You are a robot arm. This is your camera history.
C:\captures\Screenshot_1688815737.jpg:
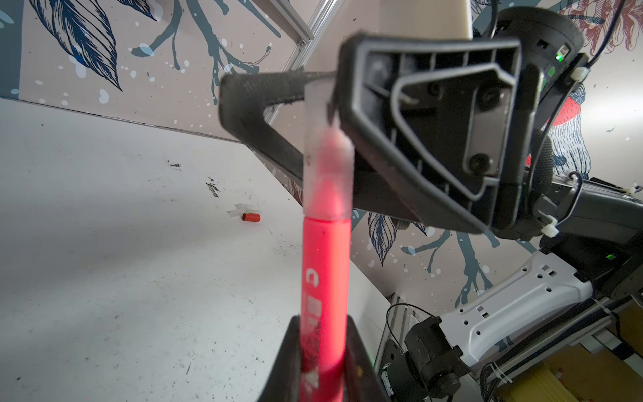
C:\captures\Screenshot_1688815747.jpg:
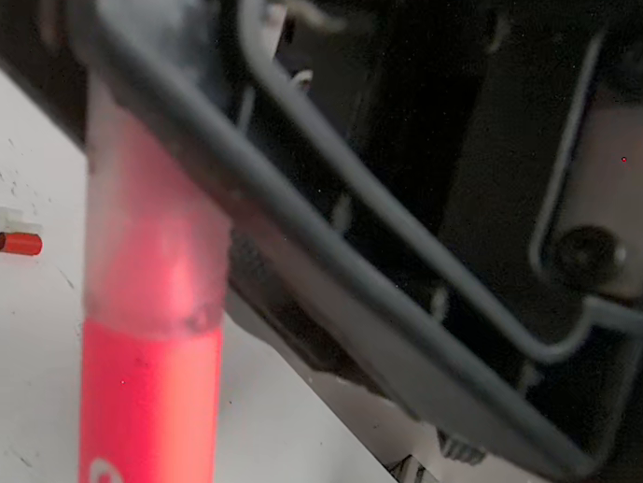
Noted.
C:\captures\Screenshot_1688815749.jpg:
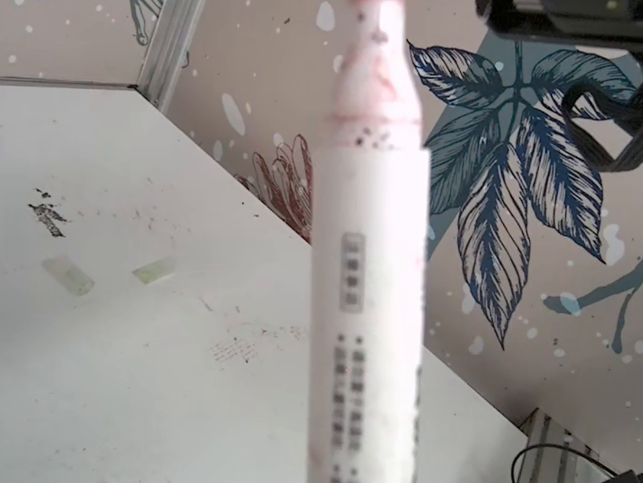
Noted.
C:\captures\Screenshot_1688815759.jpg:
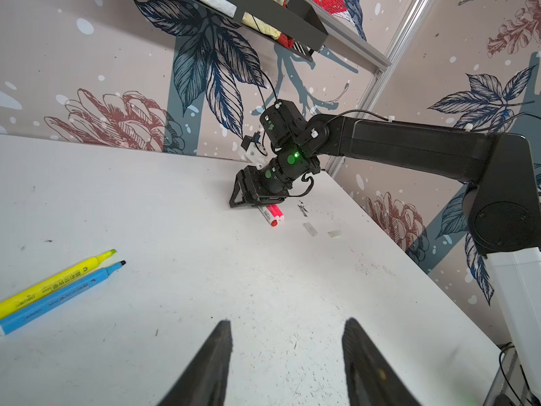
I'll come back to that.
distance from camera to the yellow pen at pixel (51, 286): 284 millimeters
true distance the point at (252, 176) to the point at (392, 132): 258 millimeters
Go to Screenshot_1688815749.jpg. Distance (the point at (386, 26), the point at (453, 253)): 641 millimeters
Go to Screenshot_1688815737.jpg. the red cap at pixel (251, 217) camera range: 515 millimeters
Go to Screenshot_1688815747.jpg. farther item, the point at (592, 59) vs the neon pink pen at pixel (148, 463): the point at (592, 59)
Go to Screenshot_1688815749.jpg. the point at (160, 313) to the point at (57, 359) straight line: 99 millimeters
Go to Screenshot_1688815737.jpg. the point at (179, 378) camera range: 246 millimeters
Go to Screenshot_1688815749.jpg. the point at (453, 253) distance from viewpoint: 681 millimeters
